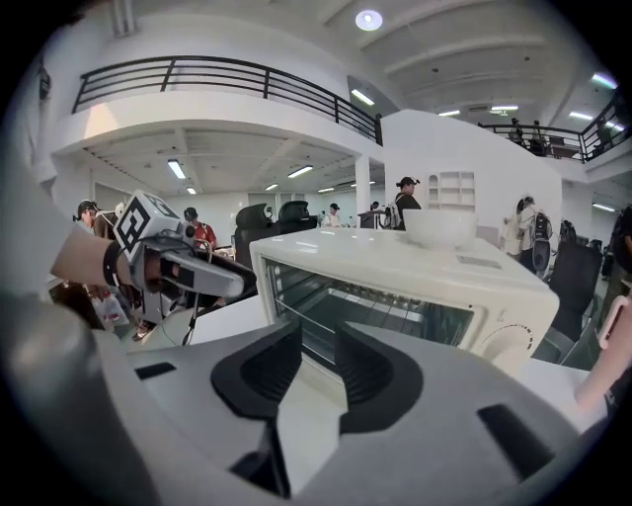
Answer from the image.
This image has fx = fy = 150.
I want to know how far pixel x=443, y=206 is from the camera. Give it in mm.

2473 millimetres

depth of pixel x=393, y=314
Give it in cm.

32.5 centimetres

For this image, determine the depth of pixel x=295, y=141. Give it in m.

2.520 metres

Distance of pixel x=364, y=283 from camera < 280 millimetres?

yep

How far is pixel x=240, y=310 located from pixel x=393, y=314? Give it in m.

0.485 metres

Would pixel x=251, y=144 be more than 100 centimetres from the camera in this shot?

yep

